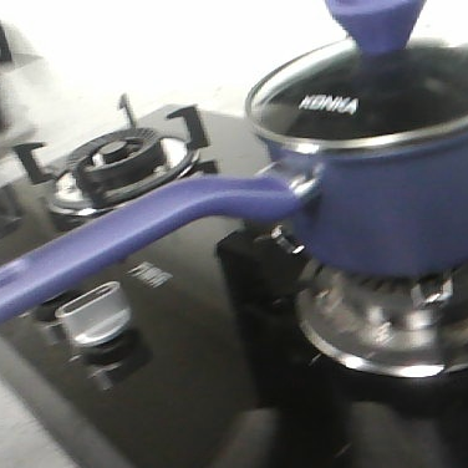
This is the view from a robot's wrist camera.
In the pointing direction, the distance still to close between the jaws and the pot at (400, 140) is 20 cm.
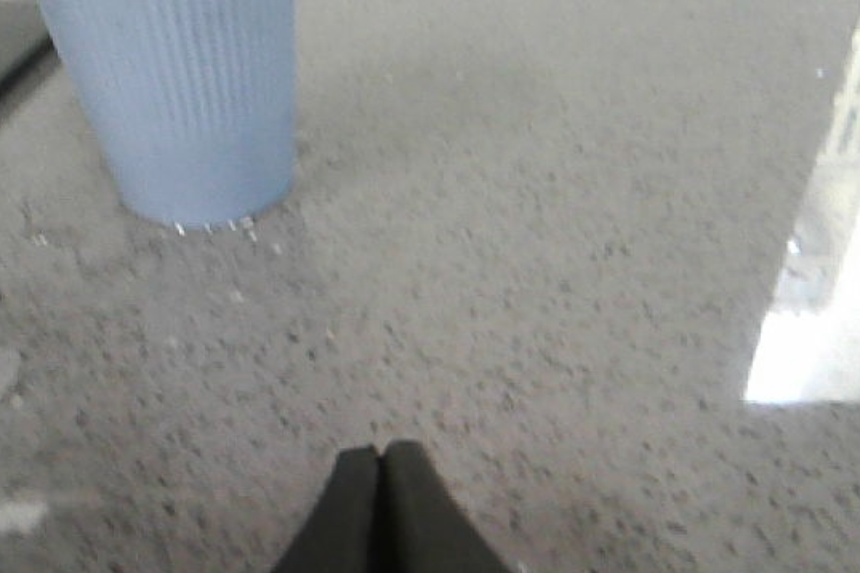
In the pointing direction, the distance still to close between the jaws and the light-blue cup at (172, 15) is 11 cm.
